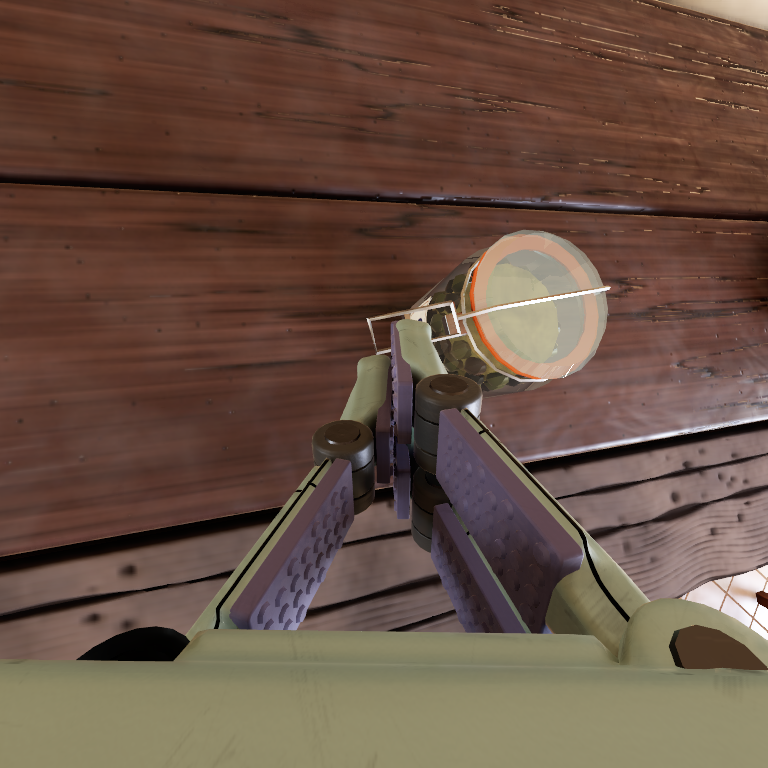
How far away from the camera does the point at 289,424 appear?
312 mm

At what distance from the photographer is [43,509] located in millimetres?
260

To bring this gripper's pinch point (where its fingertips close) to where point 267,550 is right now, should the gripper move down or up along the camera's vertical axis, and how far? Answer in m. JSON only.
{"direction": "down", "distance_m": 0.023}

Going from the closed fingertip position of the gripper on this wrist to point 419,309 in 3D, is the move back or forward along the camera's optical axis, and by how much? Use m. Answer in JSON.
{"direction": "forward", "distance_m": 0.080}

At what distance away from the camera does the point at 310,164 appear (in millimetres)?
345

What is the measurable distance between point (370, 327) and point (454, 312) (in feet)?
0.154

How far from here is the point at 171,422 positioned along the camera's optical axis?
288 mm

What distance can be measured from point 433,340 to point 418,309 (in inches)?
0.73

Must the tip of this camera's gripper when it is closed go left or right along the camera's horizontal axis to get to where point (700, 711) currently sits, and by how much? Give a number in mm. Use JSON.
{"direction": "right", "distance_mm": 22}

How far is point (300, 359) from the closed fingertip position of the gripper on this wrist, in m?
0.205

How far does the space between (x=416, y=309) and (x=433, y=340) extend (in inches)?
0.75

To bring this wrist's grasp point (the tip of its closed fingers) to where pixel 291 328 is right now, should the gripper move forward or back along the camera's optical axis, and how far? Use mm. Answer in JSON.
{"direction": "forward", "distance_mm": 192}

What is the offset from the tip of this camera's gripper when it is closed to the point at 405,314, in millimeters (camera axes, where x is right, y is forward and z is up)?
(8, 80, 42)

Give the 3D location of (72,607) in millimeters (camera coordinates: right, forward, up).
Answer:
(-206, 258, -148)

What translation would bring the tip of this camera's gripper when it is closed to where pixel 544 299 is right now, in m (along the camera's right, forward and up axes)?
(0.087, 0.089, 0.052)

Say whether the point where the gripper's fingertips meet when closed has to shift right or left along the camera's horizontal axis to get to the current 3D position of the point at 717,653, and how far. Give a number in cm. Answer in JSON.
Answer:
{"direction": "right", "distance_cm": 2.8}

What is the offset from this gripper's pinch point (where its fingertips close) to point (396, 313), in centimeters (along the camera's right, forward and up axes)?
(0.3, 7.7, 4.2)

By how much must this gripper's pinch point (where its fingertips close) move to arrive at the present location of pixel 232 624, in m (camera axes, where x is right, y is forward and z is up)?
(-0.025, -0.074, -0.030)

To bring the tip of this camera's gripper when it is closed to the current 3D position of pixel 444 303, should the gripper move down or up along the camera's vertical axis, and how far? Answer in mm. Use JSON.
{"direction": "up", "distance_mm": 48}

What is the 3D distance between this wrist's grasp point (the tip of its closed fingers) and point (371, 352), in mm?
212
